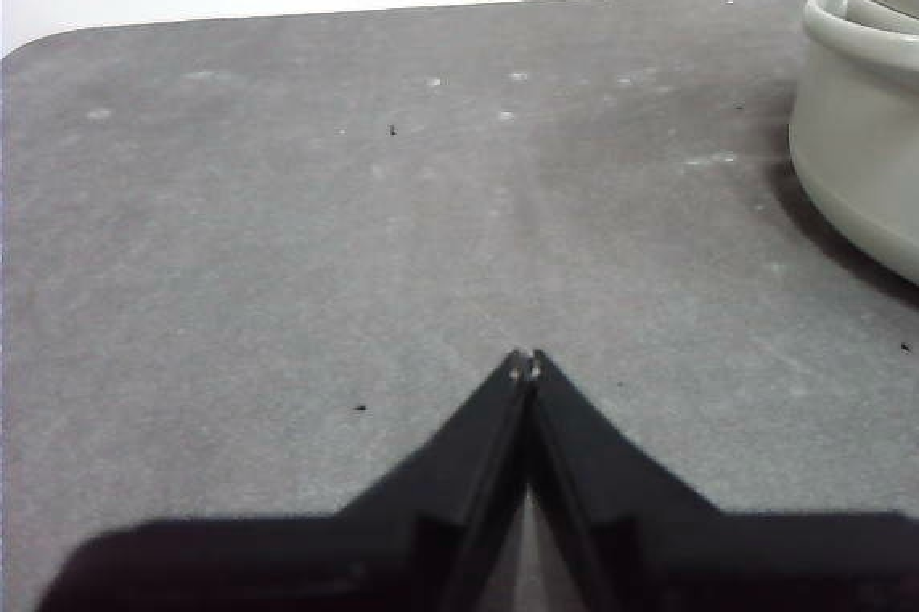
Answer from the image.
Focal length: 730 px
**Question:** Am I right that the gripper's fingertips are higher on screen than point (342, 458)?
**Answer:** Yes

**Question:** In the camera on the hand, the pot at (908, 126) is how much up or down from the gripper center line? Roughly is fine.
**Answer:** Up by 1 cm

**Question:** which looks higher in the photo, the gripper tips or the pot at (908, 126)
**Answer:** The pot at (908, 126)

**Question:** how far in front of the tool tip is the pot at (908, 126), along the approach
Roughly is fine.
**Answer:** 16 cm

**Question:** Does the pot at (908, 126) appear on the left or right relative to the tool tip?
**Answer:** Right

